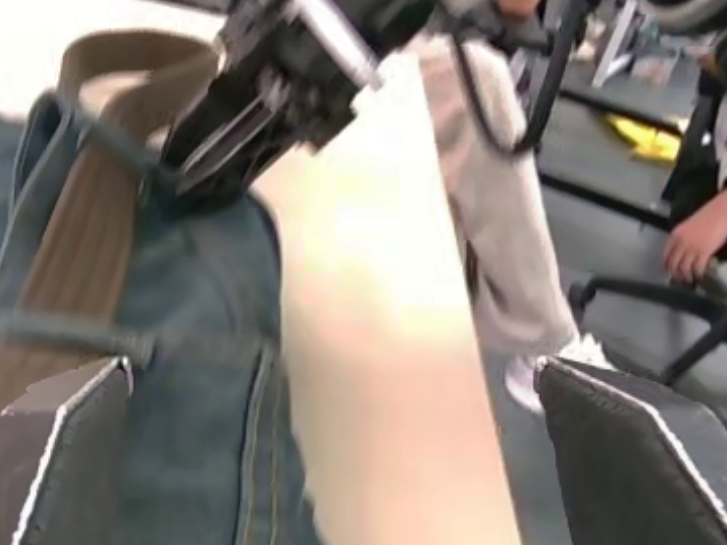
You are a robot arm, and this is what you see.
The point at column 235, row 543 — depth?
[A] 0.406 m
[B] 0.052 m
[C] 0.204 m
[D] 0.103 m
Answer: C
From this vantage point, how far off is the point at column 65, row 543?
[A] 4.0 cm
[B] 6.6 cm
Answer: B
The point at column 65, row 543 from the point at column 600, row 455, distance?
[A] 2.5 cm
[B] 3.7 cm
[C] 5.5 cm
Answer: C
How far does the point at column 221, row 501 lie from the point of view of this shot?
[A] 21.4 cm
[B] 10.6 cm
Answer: A
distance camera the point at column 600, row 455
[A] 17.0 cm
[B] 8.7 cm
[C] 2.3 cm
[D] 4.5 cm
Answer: B
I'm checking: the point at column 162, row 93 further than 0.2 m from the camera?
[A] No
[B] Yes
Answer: B
